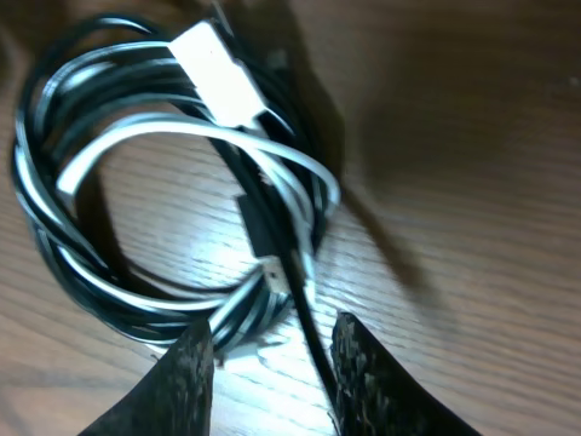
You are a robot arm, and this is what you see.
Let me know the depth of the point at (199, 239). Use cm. 14.7
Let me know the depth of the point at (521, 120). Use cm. 11.9
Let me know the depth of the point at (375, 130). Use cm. 12.6
